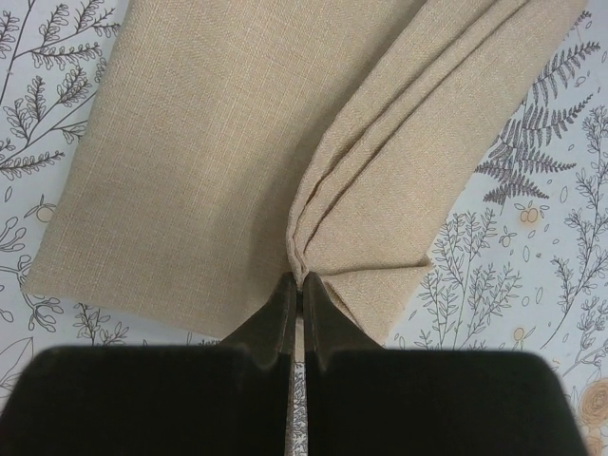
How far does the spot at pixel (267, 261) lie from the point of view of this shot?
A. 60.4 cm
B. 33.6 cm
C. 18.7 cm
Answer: C.
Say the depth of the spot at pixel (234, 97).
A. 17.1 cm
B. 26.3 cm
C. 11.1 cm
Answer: A.
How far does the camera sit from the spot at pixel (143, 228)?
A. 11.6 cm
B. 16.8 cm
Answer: B.
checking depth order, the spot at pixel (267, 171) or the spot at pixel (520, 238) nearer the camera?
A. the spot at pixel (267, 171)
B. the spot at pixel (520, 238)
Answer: A.
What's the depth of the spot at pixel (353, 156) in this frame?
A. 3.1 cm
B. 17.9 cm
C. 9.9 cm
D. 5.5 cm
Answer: B.
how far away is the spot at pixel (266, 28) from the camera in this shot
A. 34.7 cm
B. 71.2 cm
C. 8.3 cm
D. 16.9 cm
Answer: D.
